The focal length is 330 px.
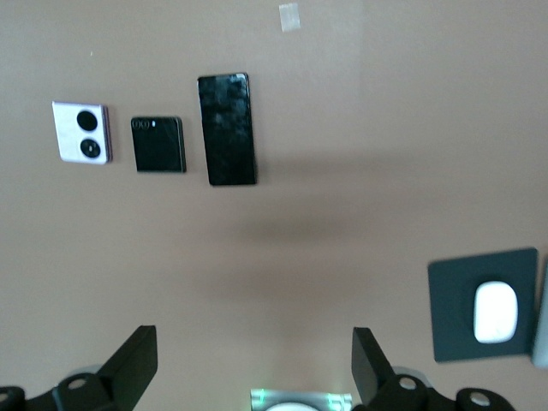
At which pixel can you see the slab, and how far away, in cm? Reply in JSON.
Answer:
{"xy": [227, 128], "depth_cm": 47.3}

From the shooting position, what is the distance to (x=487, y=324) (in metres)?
0.532

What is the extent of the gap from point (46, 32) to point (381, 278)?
0.611 meters

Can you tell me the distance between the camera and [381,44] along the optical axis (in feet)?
1.394

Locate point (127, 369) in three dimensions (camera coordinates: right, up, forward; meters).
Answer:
(-0.055, -0.059, 0.121)

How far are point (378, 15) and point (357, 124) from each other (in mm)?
135

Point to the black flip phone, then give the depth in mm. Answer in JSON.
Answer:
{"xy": [157, 144], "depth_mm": 484}

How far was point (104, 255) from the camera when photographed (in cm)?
56.9

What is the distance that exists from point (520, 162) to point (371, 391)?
476 millimetres

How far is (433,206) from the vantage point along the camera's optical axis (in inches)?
19.32

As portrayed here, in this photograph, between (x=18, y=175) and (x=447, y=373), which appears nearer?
(x=18, y=175)

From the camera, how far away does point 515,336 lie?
0.552 meters

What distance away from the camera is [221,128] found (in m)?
0.473

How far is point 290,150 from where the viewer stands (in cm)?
48.2

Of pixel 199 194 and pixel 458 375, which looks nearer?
pixel 199 194

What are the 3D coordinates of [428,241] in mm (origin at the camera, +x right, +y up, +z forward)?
(234, -49, 510)

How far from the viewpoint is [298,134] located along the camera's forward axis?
47.4cm

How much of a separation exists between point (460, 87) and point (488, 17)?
8.3cm

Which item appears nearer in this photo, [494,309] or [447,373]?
[494,309]
